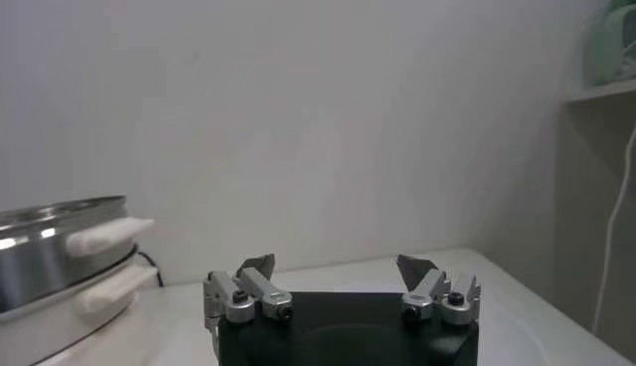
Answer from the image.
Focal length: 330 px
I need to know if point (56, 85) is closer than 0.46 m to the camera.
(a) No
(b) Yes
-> a
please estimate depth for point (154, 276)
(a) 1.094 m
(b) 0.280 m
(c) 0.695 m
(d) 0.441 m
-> c
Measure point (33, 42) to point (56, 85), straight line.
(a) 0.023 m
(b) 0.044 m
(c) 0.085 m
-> c
